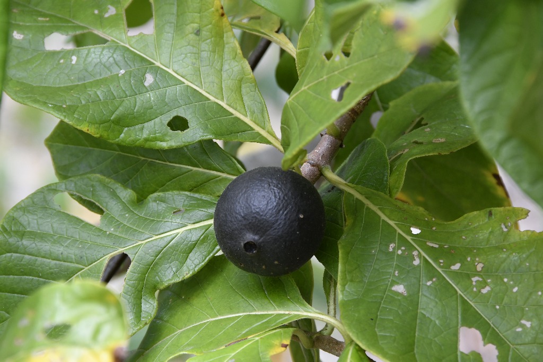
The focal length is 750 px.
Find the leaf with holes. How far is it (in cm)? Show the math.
Position in the image: (221, 311)
Edges: (132, 356), (298, 291)
Span in pixels = sqrt((298 - 132)^2 + (356 - 291)^2) = 178 px
Actual span ≈ 10.6 cm
Distance from the camera = focal length * actual span / span in pixels = 750 * 10.6 / 178 = 44.7 cm
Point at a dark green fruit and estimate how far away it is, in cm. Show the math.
Position in the image: (270, 221)
Edges: (217, 238), (323, 205)
Span in pixels = sqrt((323 - 217)^2 + (238 - 205)^2) = 111 px
Actual span ≈ 5.9 cm
Distance from the camera = focal length * actual span / span in pixels = 750 * 5.9 / 111 = 39.9 cm
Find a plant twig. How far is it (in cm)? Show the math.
Position in the image: (332, 141)
Edges: (305, 177), (371, 92)
Span in pixels = sqrt((371 - 305)^2 + (177 - 92)^2) = 108 px
Actual span ≈ 6.7 cm
Distance from the camera = focal length * actual span / span in pixels = 750 * 6.7 / 108 = 46.5 cm
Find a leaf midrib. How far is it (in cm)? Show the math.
Position in the image: (410, 241)
Edges: (324, 169), (521, 355)
Span in pixels = sqrt((521 - 324)^2 + (355 - 169)^2) = 271 px
Actual span ≈ 15.7 cm
Distance from the camera = focal length * actual span / span in pixels = 750 * 15.7 / 271 = 43.5 cm
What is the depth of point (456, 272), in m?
0.418
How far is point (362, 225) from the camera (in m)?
0.429
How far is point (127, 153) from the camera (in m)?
0.507
